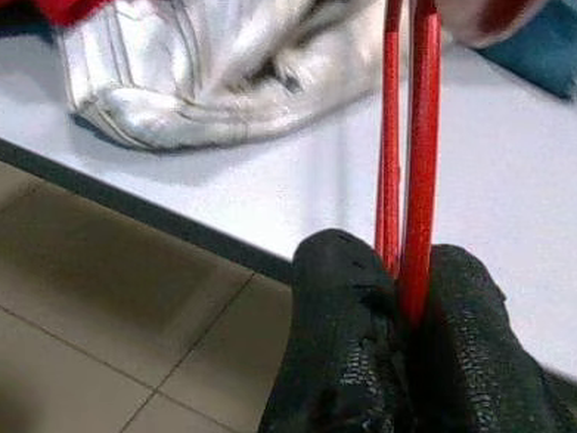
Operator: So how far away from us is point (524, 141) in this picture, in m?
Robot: 0.354 m
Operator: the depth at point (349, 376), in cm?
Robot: 6.0 cm
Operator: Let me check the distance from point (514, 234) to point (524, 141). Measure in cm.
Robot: 9.0 cm
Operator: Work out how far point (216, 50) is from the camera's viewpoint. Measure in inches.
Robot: 12.9 in
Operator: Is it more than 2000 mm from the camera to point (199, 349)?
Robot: No
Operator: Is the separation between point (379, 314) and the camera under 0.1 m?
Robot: Yes
